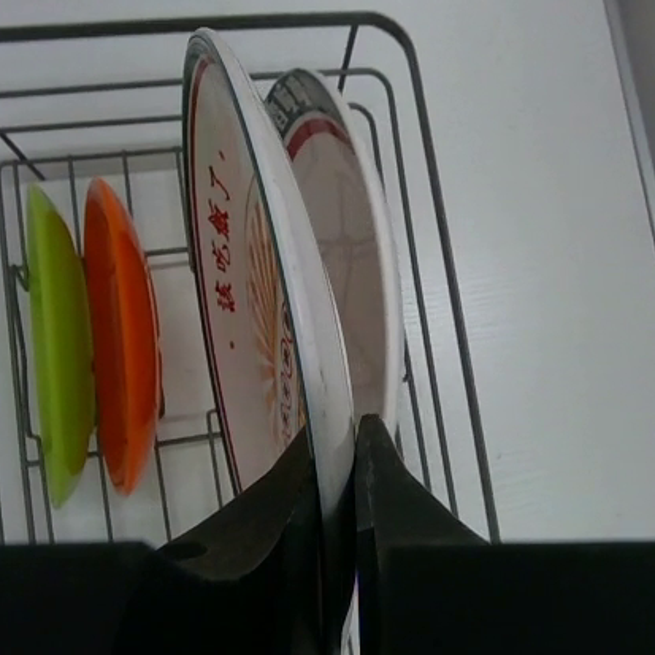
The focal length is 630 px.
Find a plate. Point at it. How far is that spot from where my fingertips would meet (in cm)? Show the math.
Where the fingertips would meet: pixel (347, 428), depth ≈ 14.9 cm
Plate: pixel (121, 294), depth ≈ 23.8 cm
Forward = object depth − fingertip depth = 23.8 − 14.9 = 8.9 cm
Right of the fingertips ≈ -8.9 cm
Down from the fingertips ≈ -3.9 cm
Total distance = √(forward² + right² + down²) = √(8.9² + (-8.9)² + (-3.9)²) = 13.2 cm
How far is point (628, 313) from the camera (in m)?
0.431
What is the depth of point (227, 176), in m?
0.183
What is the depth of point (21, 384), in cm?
36.3
